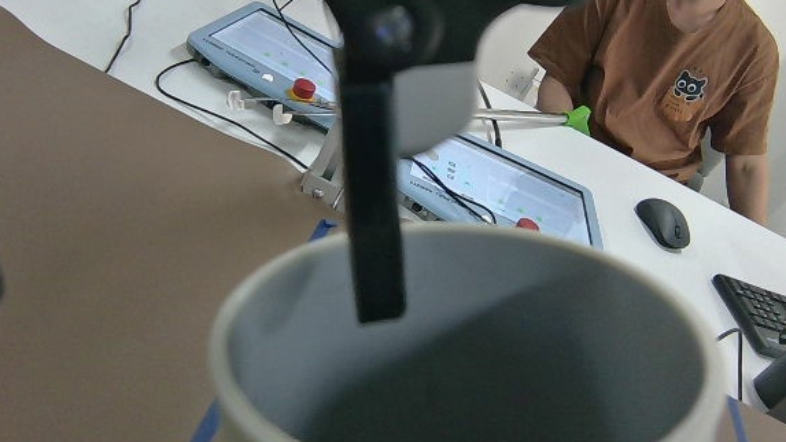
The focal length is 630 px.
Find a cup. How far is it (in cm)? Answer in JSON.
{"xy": [539, 367], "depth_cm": 14.3}
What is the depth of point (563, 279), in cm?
13.7
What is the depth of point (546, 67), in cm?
153.9
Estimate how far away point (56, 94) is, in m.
0.522
